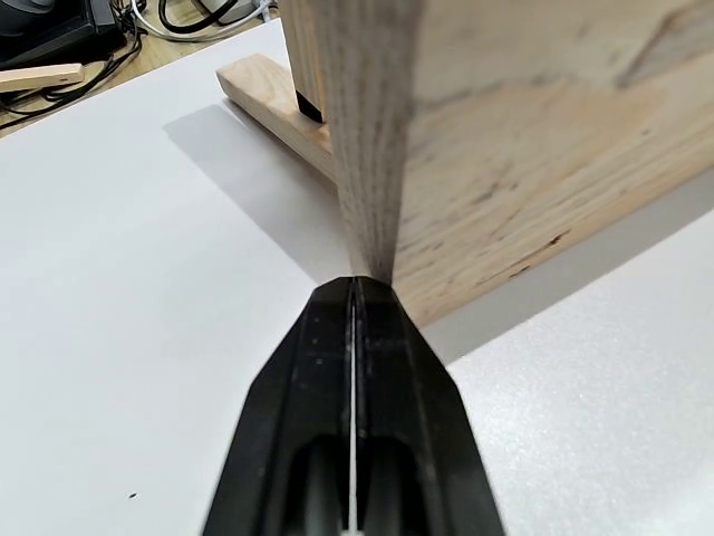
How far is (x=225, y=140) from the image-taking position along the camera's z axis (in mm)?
234

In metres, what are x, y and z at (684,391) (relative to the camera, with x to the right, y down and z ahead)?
(0.114, 0.040, 0.116)

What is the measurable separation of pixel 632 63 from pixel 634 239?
10.0cm

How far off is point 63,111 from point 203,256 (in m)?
0.25

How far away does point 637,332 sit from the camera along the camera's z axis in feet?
0.42

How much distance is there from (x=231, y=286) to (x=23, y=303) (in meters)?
0.12

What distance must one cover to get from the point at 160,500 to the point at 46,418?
2.75 inches

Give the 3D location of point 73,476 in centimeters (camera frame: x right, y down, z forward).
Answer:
(-10.9, 7.7, 13.0)

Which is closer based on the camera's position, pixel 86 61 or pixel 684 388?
pixel 684 388

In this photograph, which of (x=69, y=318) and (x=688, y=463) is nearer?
(x=688, y=463)

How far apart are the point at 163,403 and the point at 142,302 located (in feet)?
0.19

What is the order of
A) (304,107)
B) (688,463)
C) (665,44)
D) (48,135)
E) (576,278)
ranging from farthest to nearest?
(48,135), (304,107), (576,278), (688,463), (665,44)

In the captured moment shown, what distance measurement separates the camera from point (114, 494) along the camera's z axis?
0.12m

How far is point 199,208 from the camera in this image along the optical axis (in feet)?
0.66

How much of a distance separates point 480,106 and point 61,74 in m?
0.43

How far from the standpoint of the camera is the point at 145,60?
13.37 inches

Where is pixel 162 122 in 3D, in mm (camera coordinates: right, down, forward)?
(-147, -118, 257)

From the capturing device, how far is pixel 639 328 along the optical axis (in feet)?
0.42

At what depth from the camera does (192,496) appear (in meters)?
0.12

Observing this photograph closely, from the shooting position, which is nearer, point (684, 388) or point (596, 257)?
point (684, 388)

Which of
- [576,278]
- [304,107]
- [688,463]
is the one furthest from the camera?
[304,107]

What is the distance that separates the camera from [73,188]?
0.750ft

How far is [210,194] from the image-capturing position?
0.676 ft
